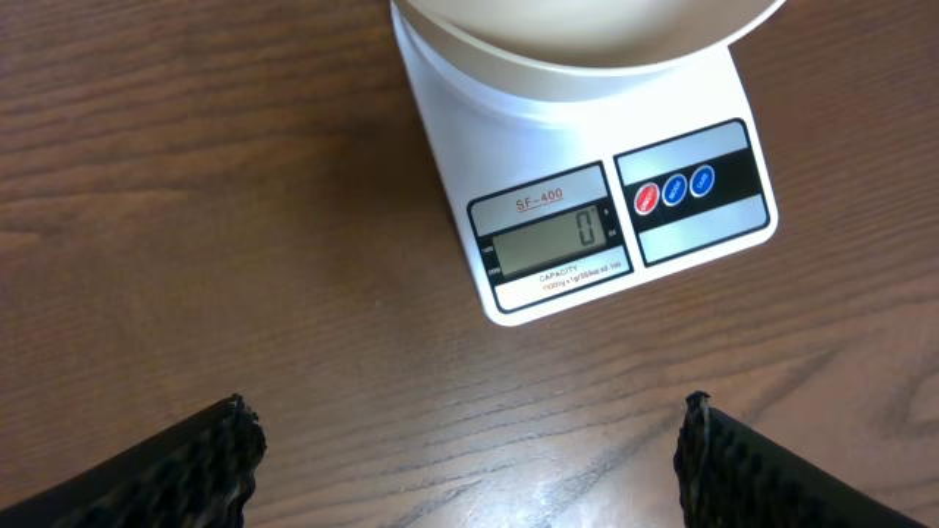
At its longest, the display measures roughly 51 mm.
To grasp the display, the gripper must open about 19 mm.
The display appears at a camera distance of 223 mm.
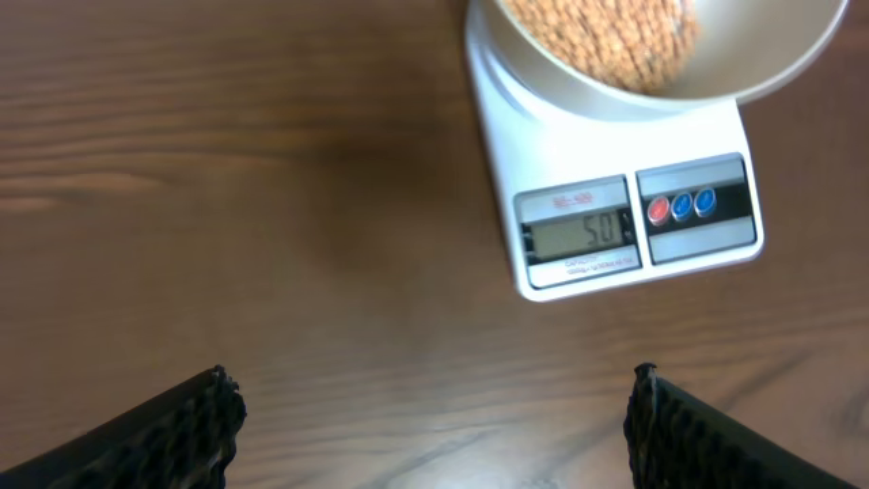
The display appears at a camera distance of 250 mm.
